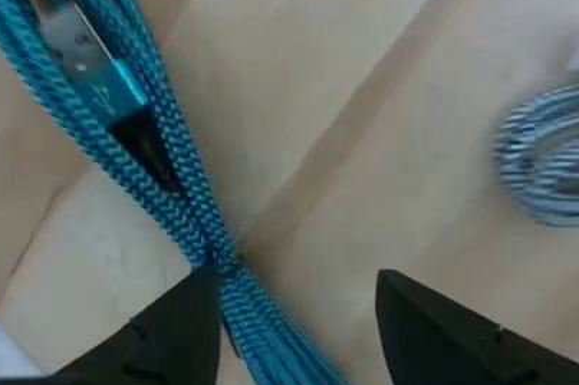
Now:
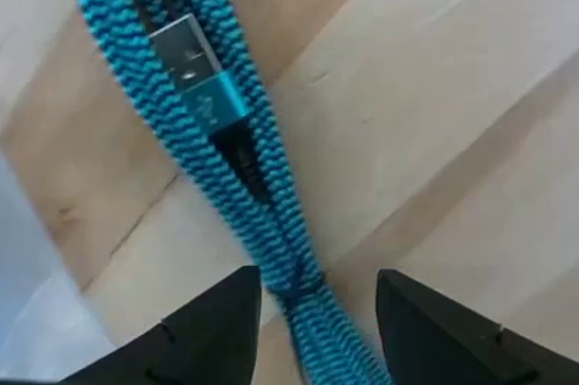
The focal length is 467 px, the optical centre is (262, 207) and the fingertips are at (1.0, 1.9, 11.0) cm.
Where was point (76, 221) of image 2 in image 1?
out of view
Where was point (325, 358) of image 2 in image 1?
[251, 337]
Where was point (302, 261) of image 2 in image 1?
[217, 245]
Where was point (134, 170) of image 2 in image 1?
[17, 187]
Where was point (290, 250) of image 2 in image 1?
[204, 235]
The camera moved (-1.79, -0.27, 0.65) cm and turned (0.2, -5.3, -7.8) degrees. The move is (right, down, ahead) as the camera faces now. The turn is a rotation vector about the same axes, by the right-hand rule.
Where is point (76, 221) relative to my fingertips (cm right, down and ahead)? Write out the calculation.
Match in image 1: out of view, so can't triangulate
Estimated depth: about 12.3 cm
Right of the camera = (x - centre x) * depth / focal length = (76 - 262) * 12.3 / 467 = -4.9 cm
Down from the camera = (y - centre y) * depth / focal length = (221 - 207) * 12.3 / 467 = 0.4 cm
From the fingertips = (right, down, depth) - fingertips = (-4.9, 0.4, 12.3) - (1.0, 1.9, 11.0) = (-5.9, -1.5, 1.3) cm
Between the fingers? no
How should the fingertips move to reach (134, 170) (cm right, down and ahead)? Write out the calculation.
Match in image 1: (17, 187)
Lens distortion: small
Without the rotation = (17, 187) rotated by (-0.2, 5.3, 7.8) degrees = (74, 161)
Parallax in x = 74 - 134 = -60 px
Pixels from centre = 74 - 262 = -188 px
Depth = (focal length * move right - pixels from centre * move ahead) / parallax = (467 * (-1.79) - (-188) * 0.65) / (-60) = (-835.93 - (-122.2)) / (-60) = -713.73 / (-60) = 11.9 cm
Right of the camera = (x - centre x) * depth / focal length = (134 - 262) * 11.9 / 467 = -3.3 cm
Down from the camera = (y - centre y) * depth / focal length = (170 - 207) * 11.9 / 467 = -0.9 cm
From the fingertips = (right, down, depth) - fingertips = (-3.3, -0.9, 11.9) - (1.0, 1.9, 11.0) = (-4.3, -2.8, 0.9) cm
Between the fingers? no
